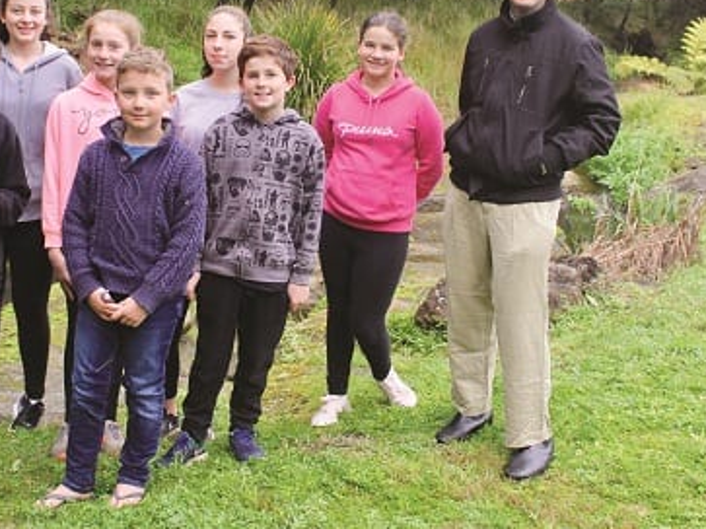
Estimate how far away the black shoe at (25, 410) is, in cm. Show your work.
Edge pixels: (25, 394), (14, 429)
Real size parallel to the image plane ~ 14.8 cm
Size in pixels = sqrt((25 - 14)**2 + (429 - 394)**2) = 37 px
Focal length ~ 930 px
Distance from the camera = focal length * real size / size in pixels = 930 * 14.8 / 37 = 372.0 cm
